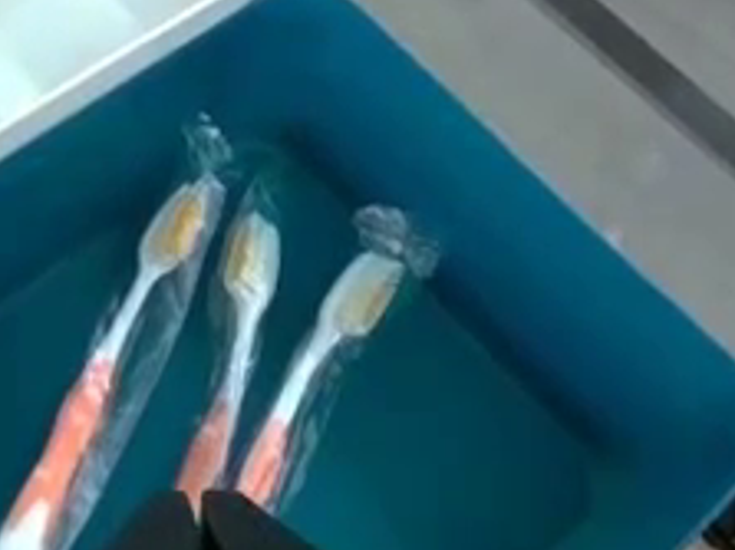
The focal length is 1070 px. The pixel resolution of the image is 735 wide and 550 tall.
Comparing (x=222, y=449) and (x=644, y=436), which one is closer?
(x=222, y=449)

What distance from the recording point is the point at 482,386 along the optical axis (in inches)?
14.04

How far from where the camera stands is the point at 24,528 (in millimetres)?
277

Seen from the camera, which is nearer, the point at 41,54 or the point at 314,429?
the point at 314,429

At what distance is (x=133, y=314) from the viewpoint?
32.0cm

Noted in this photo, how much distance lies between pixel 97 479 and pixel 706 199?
1442 mm

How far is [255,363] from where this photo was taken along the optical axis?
331 mm

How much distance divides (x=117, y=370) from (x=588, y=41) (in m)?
1.492

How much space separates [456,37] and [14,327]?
1377 millimetres

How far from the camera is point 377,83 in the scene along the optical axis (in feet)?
1.102

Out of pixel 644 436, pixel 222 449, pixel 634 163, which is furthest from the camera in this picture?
pixel 634 163

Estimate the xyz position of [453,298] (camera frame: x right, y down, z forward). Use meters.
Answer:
(0.025, 0.008, 0.361)

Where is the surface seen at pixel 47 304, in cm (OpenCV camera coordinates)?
(-9.7, 0.8, 32.0)

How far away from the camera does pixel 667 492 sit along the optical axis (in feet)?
1.056

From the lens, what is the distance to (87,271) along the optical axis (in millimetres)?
329

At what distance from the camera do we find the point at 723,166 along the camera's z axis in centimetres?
167.1

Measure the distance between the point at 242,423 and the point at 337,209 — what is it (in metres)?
0.085

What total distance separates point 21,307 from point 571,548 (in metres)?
0.180

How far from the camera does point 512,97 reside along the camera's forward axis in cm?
160.5

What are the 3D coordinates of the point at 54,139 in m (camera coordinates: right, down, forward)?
(-0.083, -0.036, 0.281)

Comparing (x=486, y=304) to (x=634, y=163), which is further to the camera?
(x=634, y=163)

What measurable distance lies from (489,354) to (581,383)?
0.099 feet

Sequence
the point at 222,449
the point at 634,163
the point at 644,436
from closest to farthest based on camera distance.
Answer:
1. the point at 222,449
2. the point at 644,436
3. the point at 634,163
